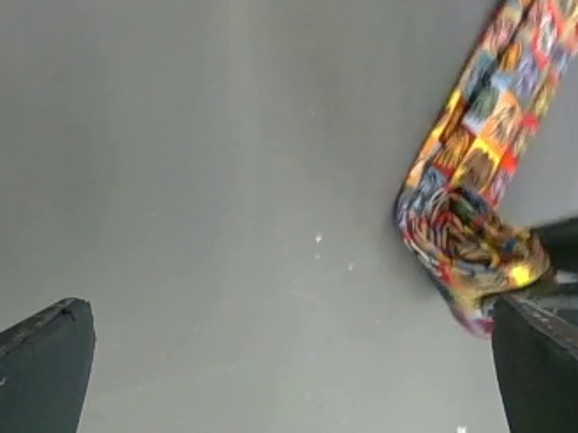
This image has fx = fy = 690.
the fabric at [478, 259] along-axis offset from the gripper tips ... 64 mm
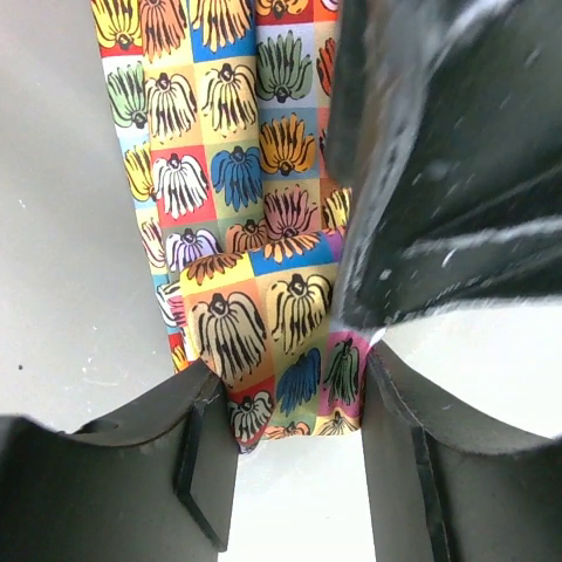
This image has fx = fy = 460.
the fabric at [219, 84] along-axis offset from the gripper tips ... 44 mm
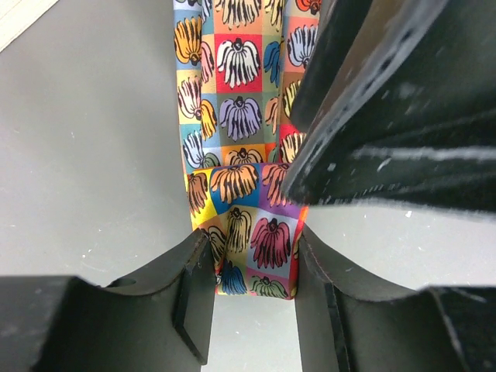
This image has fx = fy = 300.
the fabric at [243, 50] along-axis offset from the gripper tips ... 37 mm
